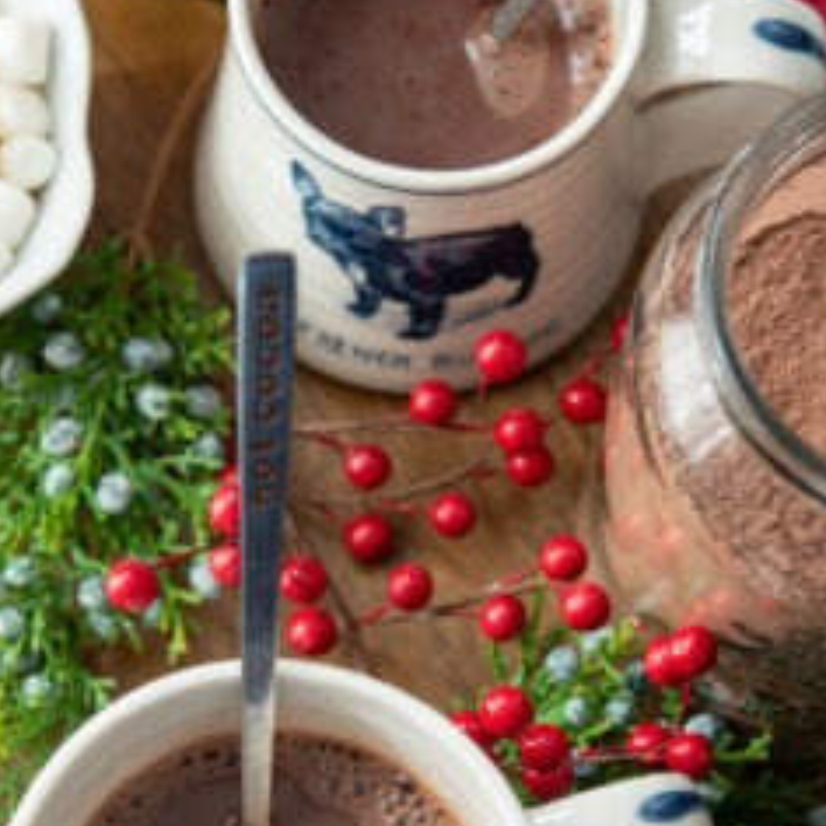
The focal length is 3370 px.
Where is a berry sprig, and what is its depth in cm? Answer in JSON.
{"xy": [393, 505], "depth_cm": 66.0}
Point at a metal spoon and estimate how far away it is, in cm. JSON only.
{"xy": [260, 512], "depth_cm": 53.6}
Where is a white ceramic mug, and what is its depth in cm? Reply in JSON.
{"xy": [463, 782], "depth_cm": 56.9}
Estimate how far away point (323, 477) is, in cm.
66.3
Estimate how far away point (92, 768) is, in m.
0.565
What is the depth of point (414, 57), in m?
0.638
